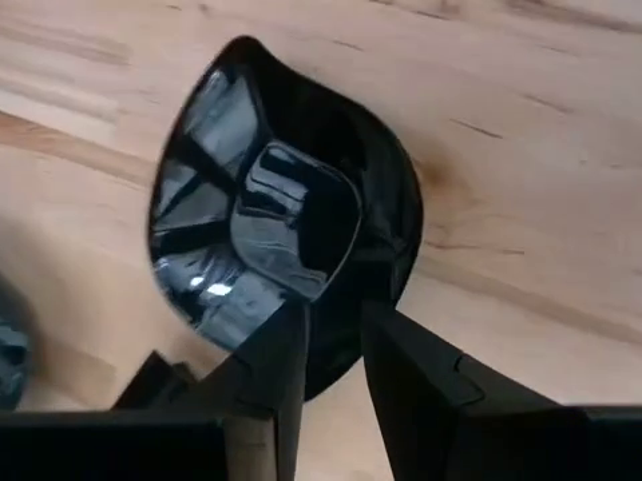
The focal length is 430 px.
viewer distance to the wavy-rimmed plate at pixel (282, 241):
12.4 centimeters
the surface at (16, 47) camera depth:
17.0 centimeters
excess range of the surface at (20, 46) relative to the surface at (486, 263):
2.9 centimeters
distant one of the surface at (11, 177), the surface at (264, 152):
the surface at (11, 177)
